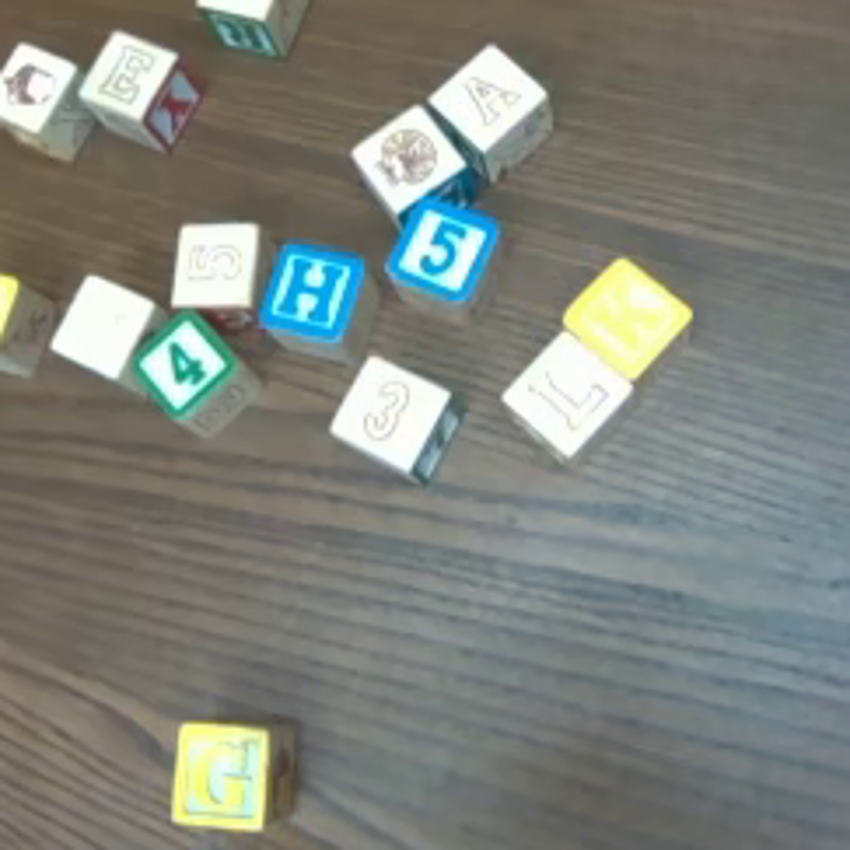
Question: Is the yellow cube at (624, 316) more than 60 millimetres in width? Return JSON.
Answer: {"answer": false}

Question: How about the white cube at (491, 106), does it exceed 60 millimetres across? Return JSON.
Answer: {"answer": false}

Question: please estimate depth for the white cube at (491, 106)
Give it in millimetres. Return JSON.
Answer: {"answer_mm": 388}

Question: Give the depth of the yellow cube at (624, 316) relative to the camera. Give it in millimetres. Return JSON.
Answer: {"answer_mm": 356}

